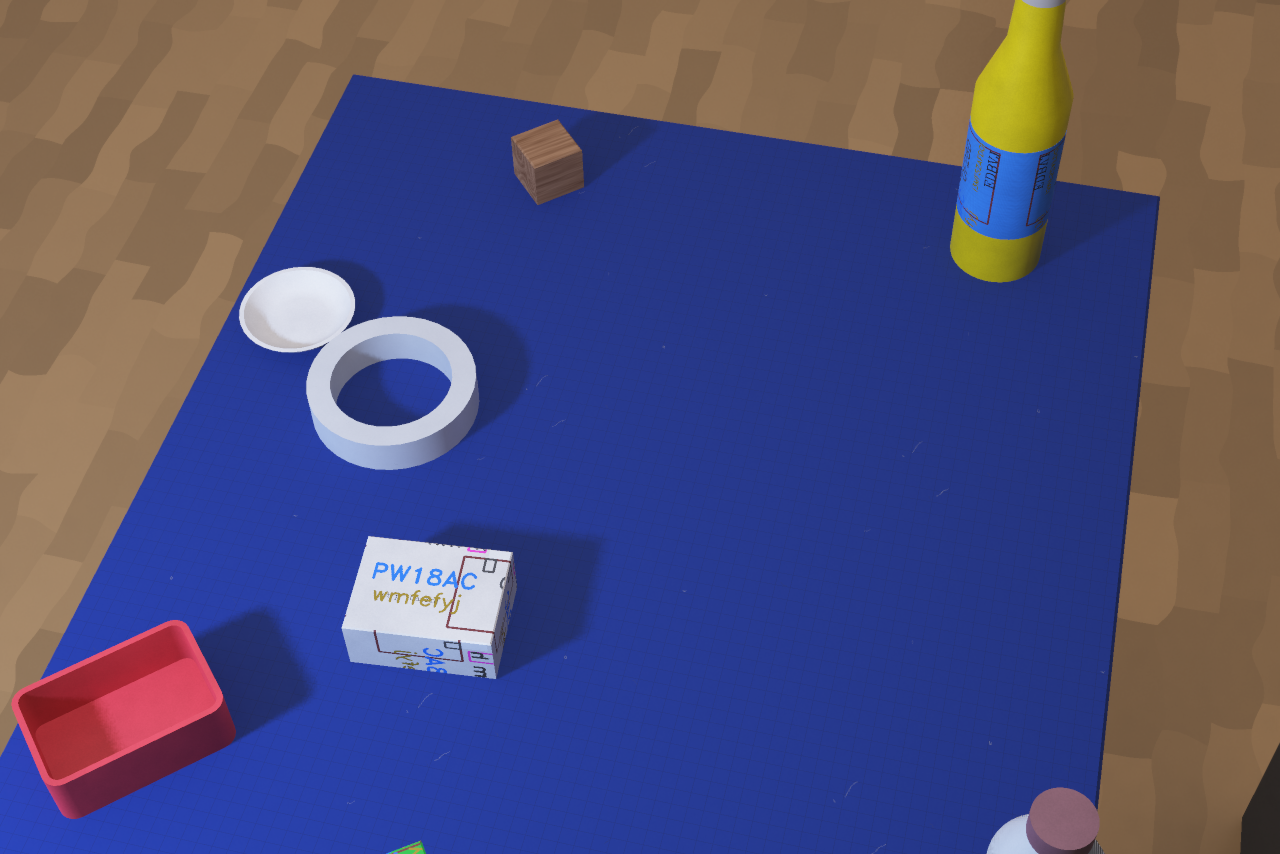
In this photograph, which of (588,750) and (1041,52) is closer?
(588,750)

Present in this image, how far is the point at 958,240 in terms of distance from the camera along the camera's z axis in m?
1.227

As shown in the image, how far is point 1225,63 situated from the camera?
262.3 cm

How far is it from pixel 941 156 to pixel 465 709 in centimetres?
164.9

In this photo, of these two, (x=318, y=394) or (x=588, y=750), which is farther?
(x=318, y=394)

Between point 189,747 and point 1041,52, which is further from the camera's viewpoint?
point 1041,52

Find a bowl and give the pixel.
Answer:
[297,309]

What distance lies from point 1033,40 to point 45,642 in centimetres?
138.9

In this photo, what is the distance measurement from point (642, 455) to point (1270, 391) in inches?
52.70

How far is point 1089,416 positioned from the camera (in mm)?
1158

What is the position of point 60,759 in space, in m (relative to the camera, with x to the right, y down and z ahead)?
(-0.317, 0.182, 1.017)

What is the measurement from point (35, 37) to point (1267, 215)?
1748 millimetres

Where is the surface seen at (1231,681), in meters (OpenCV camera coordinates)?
(0.634, 0.273, 1.994)

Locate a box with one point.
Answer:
[430,607]

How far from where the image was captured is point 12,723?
199.1 cm

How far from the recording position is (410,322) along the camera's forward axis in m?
1.186

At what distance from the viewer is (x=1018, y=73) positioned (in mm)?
1109

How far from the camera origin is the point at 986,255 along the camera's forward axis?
47.82 inches

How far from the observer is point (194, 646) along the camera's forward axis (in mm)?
1021
